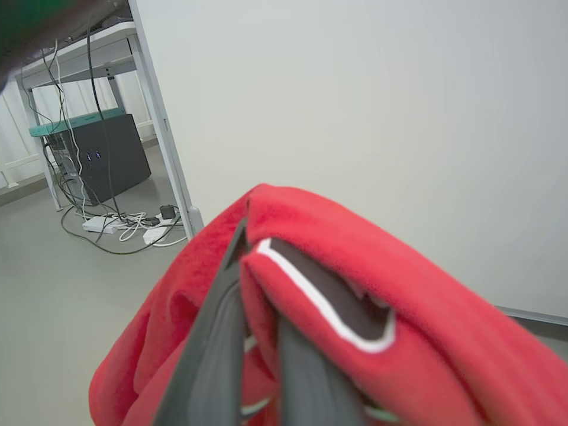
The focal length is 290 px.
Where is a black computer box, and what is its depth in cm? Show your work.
Pixel: (131, 172)
Opposite edges: (60, 173), (142, 147)
Apparent size = sqrt((142 - 60)^2 + (173 - 147)^2) = 86 px
True size: about 58.1 cm
Depth = focal length * true size / apparent size = 290 * 58.1 / 86 = 195.9 cm
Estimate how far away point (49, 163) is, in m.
1.67
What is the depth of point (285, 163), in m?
0.68
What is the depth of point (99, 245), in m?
1.31
